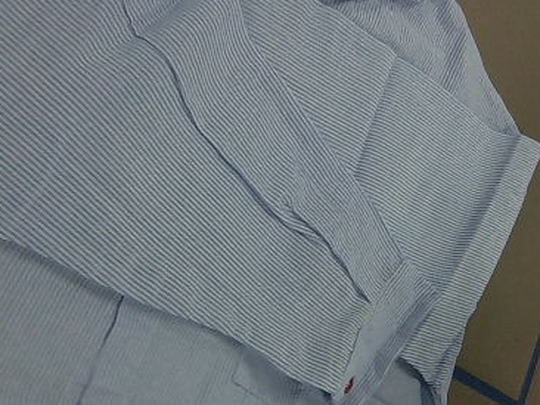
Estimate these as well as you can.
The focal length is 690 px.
Q: Depth estimate for the point at column 99, row 294, please. I need it in centimetres.
A: 36.4 cm
Q: Check the photo: how much farther is the point at column 396, row 139 than the point at column 87, row 46? I need it in centimetres.
A: 13.0 cm
Q: How far is the point at column 99, row 294 from the point at column 42, row 293? I need it in centimetres.
A: 3.0 cm
Q: Is the point at column 42, row 293 further back in the scene than the point at column 493, row 107? Yes or no?
A: no
Q: What's the z-distance of the point at column 533, row 327 from the camera? I need it in centimetres.
A: 59.8 cm
